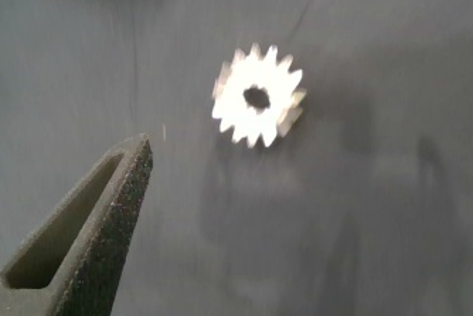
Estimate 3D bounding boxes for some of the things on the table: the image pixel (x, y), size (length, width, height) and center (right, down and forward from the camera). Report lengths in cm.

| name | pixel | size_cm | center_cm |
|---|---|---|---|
| small metal gear | [257, 95] | [4.4, 4.2, 2.3] | [1.2, -3.0, 22.6] |

